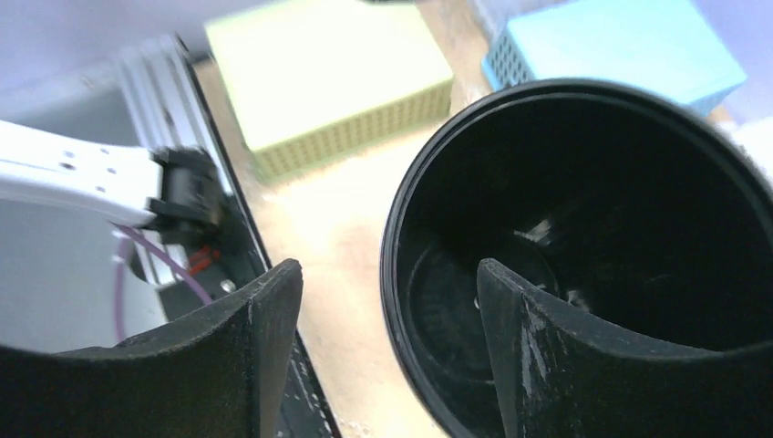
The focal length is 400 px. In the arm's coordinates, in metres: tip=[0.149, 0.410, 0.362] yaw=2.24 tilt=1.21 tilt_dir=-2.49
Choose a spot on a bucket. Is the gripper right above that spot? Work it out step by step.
Bucket: at (575, 182)
Going straight down, the gripper lands at: (386, 293)
Offset right in the image ~ 0.159 m
Offset up in the image ~ 0.103 m
Image right, in the arm's axes = (cos(yaw), sin(yaw)) = (cos(2.24), sin(2.24)) = (-0.620, 0.784)
Image up, in the arm's axes = (-sin(yaw), cos(yaw)) = (-0.784, -0.620)
Move = offset right * image right + offset up * image up = 0.159 * (-0.620, 0.784) + 0.103 * (-0.784, -0.620) = (-0.179, 0.061) m
Target = tip + move = (0.149, 0.410) + (-0.179, 0.061) = (-0.030, 0.471) m
Distance to move = sqrt((-0.179)**2 + 0.061**2) = 0.189 m
Lined up (within 0.02 m)? 0.189 >= 0.02, so no
